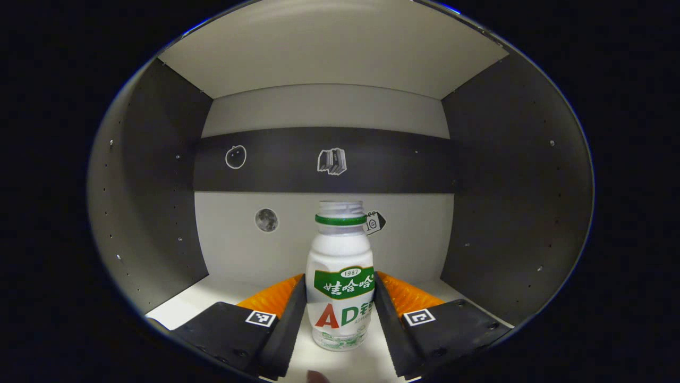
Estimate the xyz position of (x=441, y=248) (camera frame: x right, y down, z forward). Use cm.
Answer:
(19.8, 12.1, 27.0)

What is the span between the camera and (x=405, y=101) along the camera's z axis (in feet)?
0.853

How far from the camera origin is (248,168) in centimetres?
24.8

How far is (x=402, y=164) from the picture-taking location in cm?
26.1

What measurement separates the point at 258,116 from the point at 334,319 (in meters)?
0.335

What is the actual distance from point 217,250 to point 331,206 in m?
0.285

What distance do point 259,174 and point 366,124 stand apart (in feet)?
0.649

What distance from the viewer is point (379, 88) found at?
0.257 metres

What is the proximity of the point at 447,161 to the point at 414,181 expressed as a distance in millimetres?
87

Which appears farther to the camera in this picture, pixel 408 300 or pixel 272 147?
pixel 272 147

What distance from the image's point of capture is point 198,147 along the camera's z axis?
0.781 ft

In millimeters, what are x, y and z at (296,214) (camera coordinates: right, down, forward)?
(-65, 36, 254)

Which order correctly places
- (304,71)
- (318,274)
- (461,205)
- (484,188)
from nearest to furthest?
(318,274) → (484,188) → (304,71) → (461,205)

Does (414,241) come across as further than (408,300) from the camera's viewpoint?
Yes

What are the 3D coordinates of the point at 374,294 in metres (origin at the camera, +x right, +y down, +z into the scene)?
(0.030, 0.097, 0.119)

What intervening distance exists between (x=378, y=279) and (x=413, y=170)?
0.205 m

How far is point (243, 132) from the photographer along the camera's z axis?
9.66 inches

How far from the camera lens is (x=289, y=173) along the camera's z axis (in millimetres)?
252

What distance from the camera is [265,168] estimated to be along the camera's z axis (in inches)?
9.82

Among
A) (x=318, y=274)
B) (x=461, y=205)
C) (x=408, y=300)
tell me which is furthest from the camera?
(x=461, y=205)

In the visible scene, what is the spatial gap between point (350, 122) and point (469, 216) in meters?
0.268

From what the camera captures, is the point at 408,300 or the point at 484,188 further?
the point at 484,188

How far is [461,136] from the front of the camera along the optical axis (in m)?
0.233
